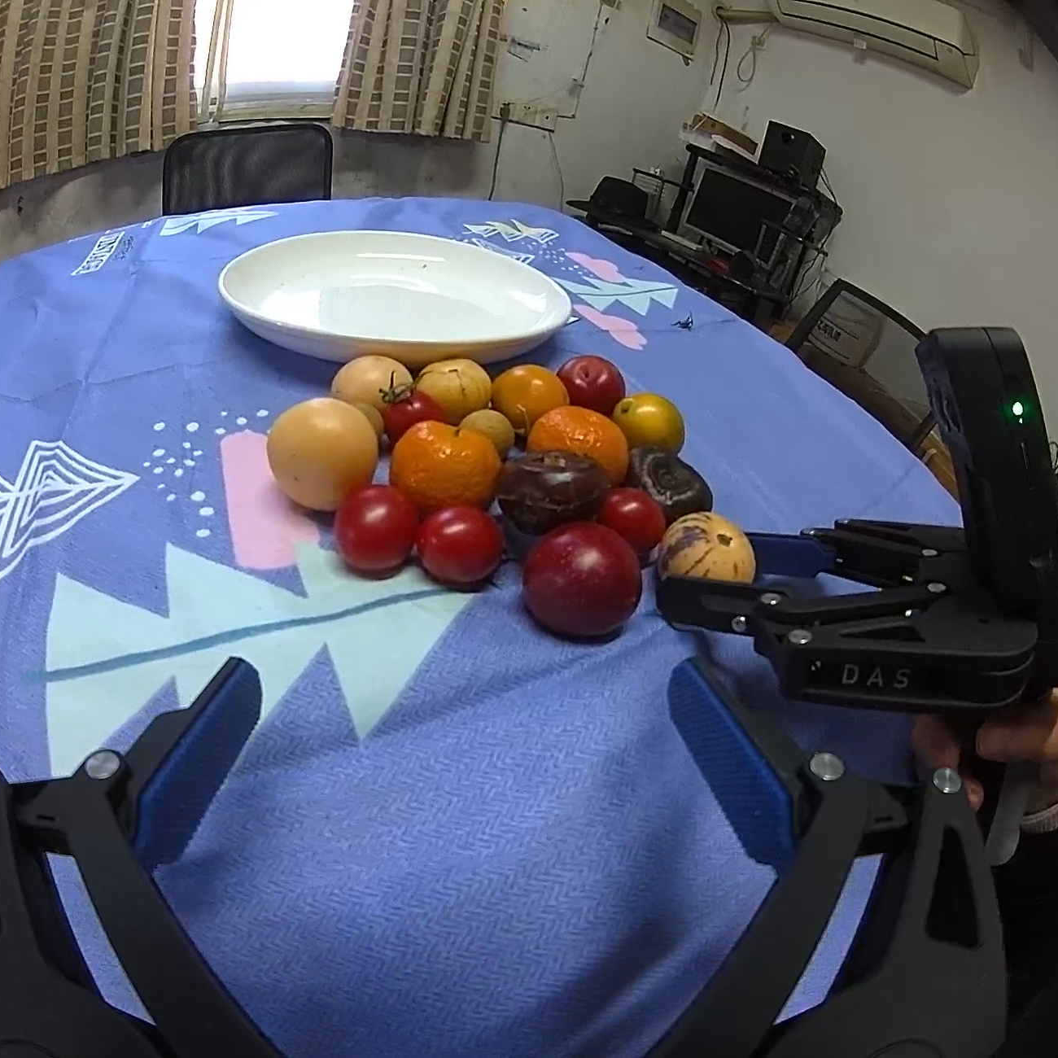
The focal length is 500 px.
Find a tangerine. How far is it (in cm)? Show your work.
Pixel: (583, 431)
Endpoints: (537, 421), (628, 458)
Span in the image = sqrt((628 - 537)^2 + (458 - 421)^2) = 98 px
Actual span ≈ 4.4 cm
Depth = focal length * actual span / span in the image = 500 * 4.4 / 98 = 22.4 cm
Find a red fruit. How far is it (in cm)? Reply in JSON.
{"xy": [583, 585], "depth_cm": 15.7}
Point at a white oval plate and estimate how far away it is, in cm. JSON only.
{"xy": [330, 295], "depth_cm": 35.6}
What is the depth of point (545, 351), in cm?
34.1
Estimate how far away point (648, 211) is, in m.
1.482
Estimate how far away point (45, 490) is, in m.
0.175
